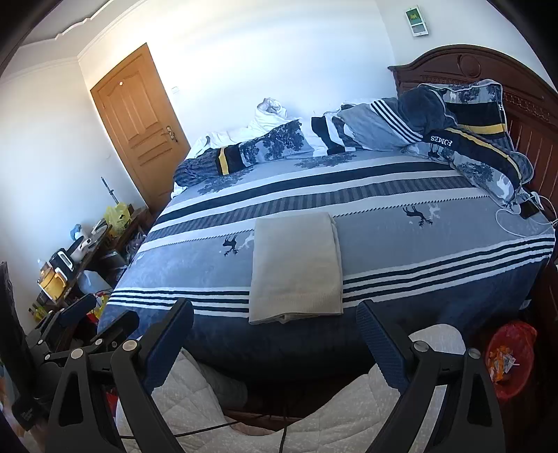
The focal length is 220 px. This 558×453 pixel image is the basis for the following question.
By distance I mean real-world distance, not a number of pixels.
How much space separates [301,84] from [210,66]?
0.94m

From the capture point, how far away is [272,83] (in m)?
1.68

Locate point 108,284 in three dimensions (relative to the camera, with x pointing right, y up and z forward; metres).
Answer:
(-1.339, -0.356, 1.309)

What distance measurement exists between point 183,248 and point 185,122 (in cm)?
185.3

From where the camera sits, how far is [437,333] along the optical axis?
25.8 centimetres

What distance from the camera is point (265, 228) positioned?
62.4 cm

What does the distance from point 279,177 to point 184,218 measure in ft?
1.69

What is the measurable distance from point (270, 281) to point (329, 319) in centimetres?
16.6

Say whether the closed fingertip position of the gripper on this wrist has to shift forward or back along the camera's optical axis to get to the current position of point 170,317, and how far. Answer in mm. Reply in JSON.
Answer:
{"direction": "back", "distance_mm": 31}

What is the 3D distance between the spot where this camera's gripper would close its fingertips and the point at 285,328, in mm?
352

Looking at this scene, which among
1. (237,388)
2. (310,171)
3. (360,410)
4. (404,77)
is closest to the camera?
(360,410)

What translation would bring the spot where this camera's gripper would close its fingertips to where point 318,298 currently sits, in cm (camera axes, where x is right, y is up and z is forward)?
(9.1, -8.9, 31.6)

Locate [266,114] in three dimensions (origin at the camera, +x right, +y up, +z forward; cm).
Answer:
(-6.4, 87.8, 131.2)

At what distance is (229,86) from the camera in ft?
5.57

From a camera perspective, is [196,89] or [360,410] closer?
[360,410]

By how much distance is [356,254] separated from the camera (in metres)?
0.53

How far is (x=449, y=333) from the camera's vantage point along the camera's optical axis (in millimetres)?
248

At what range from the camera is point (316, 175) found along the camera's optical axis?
92.2 cm

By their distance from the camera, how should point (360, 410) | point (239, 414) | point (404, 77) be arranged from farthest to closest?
point (404, 77)
point (239, 414)
point (360, 410)

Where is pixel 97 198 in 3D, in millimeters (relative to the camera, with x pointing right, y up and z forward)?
(-1982, 464, 1735)

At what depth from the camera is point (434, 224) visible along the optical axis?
506 mm

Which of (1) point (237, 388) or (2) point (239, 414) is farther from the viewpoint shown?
(1) point (237, 388)

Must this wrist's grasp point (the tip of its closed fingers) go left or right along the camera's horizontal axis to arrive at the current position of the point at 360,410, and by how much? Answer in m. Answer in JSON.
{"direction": "right", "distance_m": 0.116}

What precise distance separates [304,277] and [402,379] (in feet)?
1.41

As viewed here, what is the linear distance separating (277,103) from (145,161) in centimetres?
183.2

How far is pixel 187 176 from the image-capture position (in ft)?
4.28

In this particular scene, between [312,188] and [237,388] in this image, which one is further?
[312,188]
